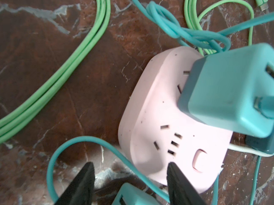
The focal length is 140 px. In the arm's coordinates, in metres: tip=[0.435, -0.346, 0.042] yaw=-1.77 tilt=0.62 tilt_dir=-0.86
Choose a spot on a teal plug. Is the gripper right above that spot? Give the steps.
Teal plug: pixel (231, 91)
Going straight down, the gripper lands at: (123, 163)
Gap right in the picture ≈ 0.036 m
Gap up in the picture ≈ 0.050 m
Picture right, in the arm's axes = (cos(yaw), sin(yaw)) = (cos(-1.77), sin(-1.77)) = (-0.198, -0.980)
Picture up, in the arm's axes = (-sin(yaw), cos(yaw)) = (0.980, -0.198)
Move = gap right × picture right + gap up × picture up = 0.036 × (-0.198, -0.980) + 0.050 × (0.980, -0.198) = (0.042, -0.045) m
Target = tip + move = (0.435, -0.346) + (0.042, -0.045) = (0.477, -0.391) m
Distance to move = √(0.042² + (-0.045)²) = 0.062 m
Lined up (within 0.02 m)? 0.062 ≥ 0.02, so no
